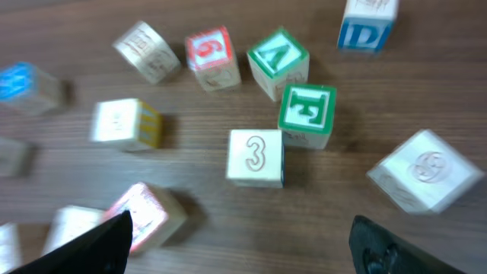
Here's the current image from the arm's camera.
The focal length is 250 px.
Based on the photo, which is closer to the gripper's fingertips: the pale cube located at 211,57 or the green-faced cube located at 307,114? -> the green-faced cube
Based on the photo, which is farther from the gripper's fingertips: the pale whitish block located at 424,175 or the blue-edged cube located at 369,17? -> the blue-edged cube
